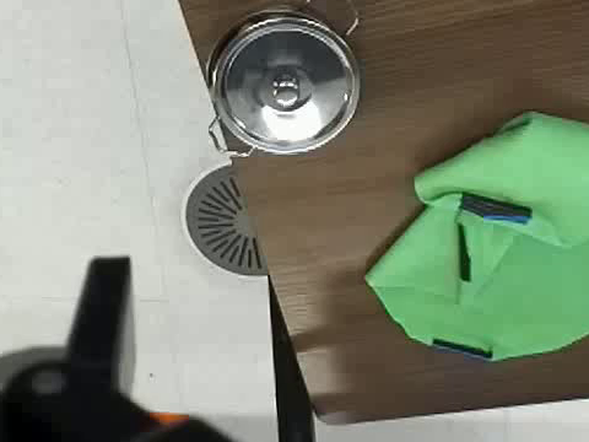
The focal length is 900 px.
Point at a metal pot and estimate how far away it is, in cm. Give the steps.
Location: (285, 68)
Edges: (210, 72), (358, 72)
Apparent size = 358 − 210 = 148 px
Actual size ≈ 10.2 cm
Distance = focal length × actual size ÷ apparent size = 900 × 10.2 ÷ 148 = 62.0 cm
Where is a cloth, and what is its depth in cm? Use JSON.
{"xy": [492, 280], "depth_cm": 70.7}
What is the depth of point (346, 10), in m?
0.621
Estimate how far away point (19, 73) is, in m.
1.562
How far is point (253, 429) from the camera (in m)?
1.951
